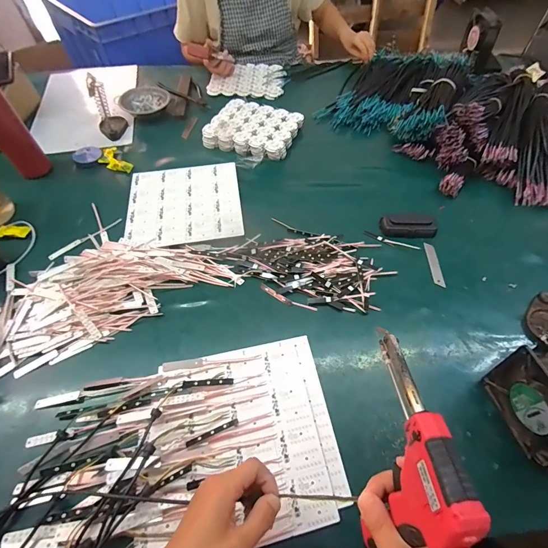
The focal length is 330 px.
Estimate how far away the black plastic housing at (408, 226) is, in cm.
65.8
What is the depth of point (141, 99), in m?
0.871
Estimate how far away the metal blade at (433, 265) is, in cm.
62.0
